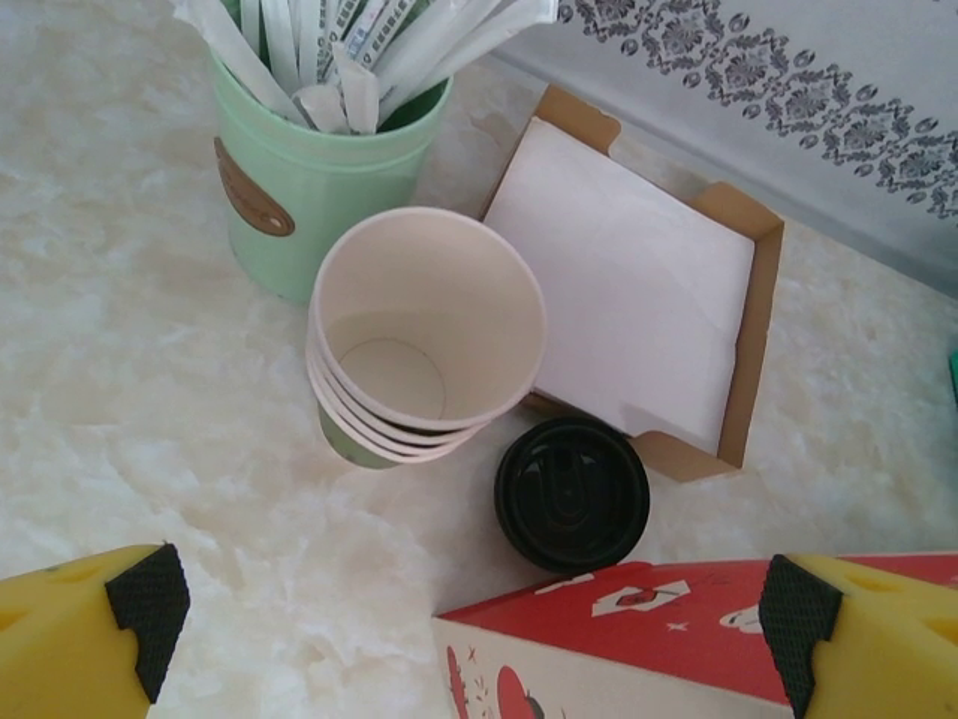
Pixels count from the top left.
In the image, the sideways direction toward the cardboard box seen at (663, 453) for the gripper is right.
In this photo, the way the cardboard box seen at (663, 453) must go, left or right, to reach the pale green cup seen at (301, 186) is left.
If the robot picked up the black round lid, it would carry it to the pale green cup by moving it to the left in the frame.
